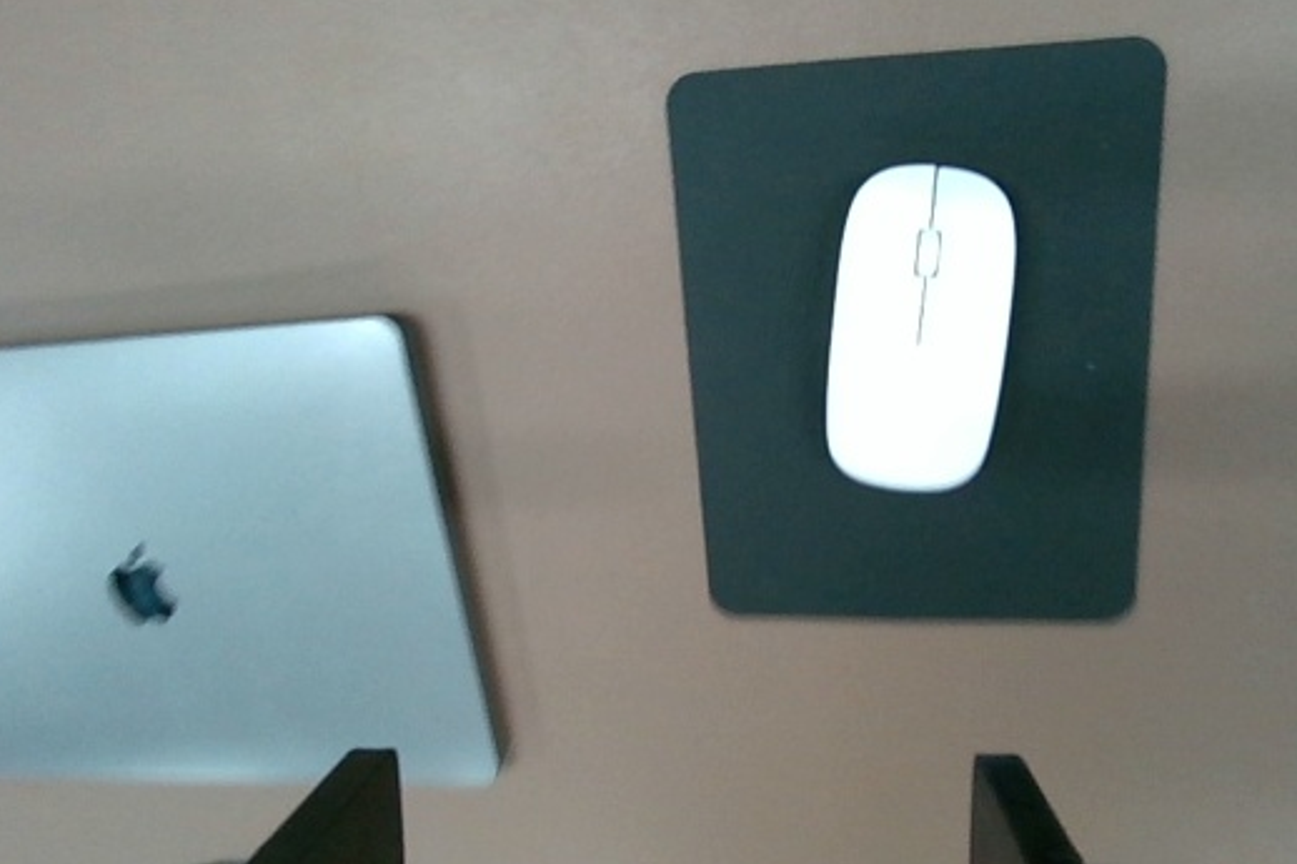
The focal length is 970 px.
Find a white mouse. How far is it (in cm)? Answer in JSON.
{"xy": [930, 231], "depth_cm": 30.9}
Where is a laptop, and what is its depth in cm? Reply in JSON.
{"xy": [201, 582], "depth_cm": 42.3}
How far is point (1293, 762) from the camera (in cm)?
37.9
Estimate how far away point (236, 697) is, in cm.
44.1
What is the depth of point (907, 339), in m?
0.320
